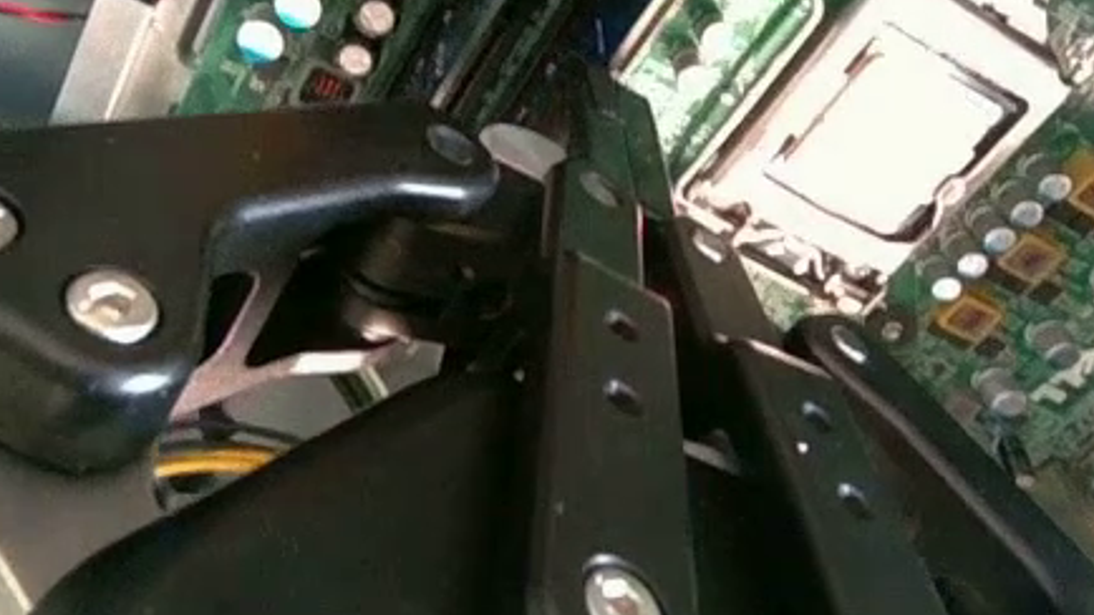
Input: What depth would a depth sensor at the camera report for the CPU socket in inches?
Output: 7.2
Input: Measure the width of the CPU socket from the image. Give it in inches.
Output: 2.3
